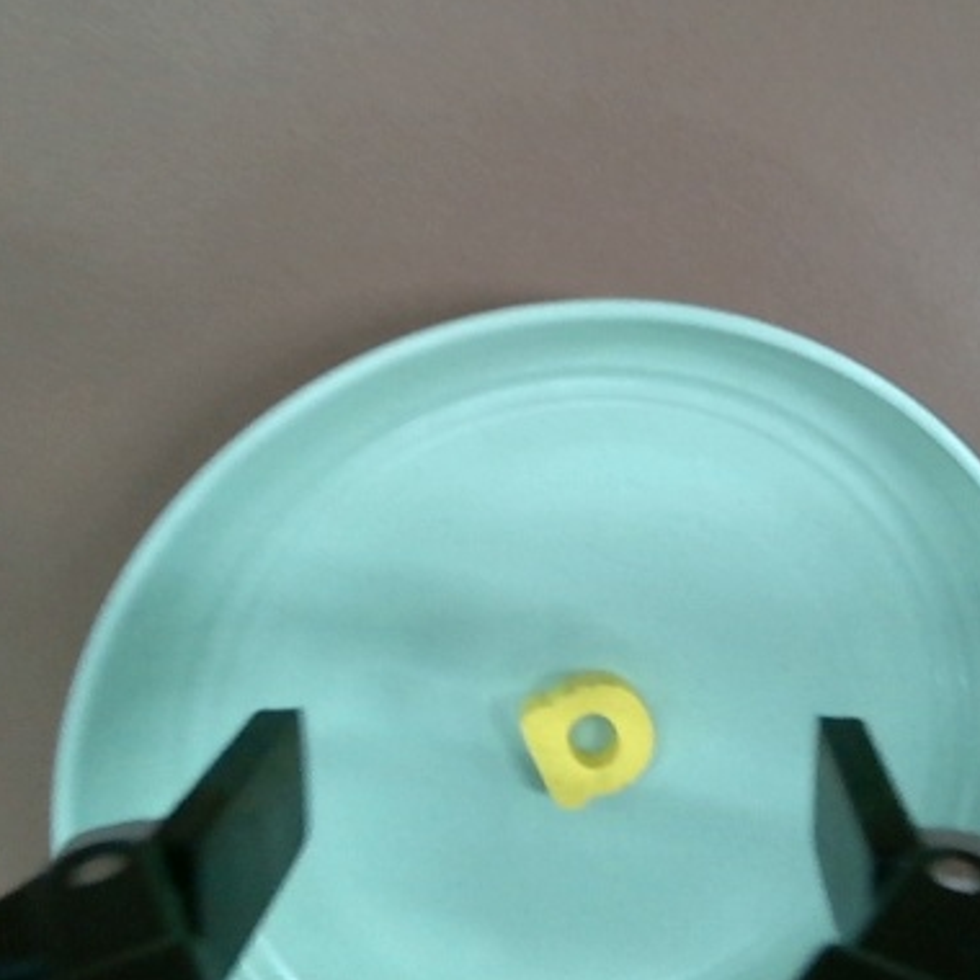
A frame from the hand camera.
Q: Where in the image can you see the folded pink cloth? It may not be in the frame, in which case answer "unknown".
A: unknown
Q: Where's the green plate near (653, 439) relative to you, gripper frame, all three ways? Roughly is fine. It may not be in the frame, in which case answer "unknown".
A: Right 2 cm; up 5 cm; forward 4 cm.
